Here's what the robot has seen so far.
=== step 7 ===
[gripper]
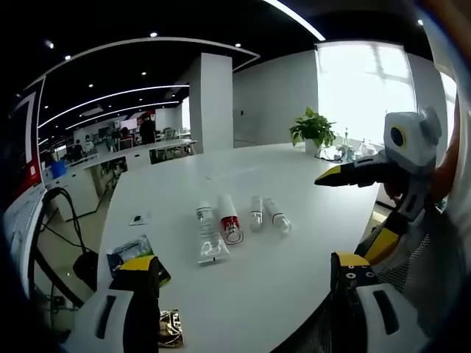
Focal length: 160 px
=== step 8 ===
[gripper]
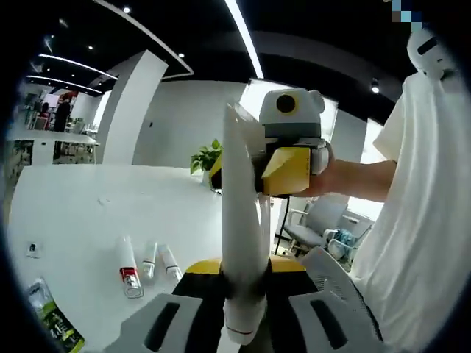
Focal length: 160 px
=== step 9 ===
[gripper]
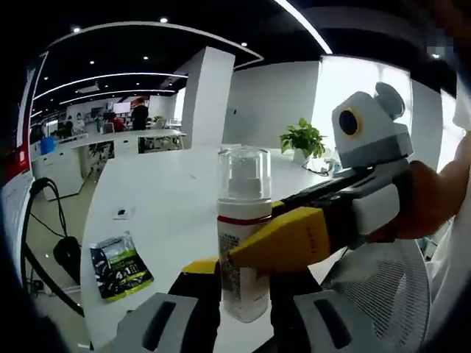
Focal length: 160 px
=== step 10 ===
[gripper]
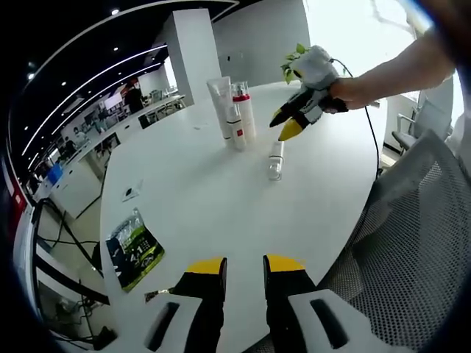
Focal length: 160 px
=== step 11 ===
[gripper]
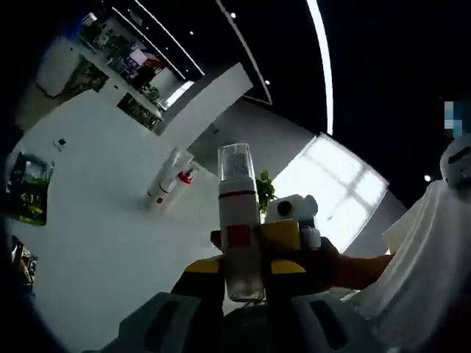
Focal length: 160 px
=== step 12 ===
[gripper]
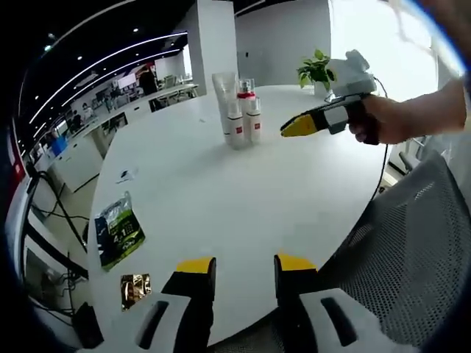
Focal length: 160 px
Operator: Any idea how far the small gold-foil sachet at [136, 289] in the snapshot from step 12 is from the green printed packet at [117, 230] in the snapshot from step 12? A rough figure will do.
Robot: 5 in.
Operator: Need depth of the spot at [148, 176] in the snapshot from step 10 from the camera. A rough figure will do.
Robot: 15 in.
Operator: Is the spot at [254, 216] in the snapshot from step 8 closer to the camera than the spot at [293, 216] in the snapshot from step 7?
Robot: Yes.
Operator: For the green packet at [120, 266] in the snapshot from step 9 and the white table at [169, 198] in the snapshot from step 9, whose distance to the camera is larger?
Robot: The white table.
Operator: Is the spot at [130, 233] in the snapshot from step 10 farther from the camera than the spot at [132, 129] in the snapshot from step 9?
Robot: No.
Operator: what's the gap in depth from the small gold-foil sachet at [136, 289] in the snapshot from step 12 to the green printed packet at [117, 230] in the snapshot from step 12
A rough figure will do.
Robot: 3 in.
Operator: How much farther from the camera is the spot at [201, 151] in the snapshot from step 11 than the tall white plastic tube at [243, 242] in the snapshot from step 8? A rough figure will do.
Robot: 136 in.
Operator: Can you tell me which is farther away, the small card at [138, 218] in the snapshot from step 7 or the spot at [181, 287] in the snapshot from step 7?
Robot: The small card at [138, 218] in the snapshot from step 7.
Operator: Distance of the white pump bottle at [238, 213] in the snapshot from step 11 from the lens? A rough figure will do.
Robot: 4 in.
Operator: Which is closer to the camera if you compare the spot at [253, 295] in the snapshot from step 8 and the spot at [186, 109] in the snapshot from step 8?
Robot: The spot at [253, 295] in the snapshot from step 8.
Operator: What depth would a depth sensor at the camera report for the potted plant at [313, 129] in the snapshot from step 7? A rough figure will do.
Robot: 40 in.
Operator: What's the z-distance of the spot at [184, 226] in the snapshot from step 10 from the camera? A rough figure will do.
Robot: 9 in.
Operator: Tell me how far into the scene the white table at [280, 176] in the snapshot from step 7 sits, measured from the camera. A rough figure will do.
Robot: 25 in.
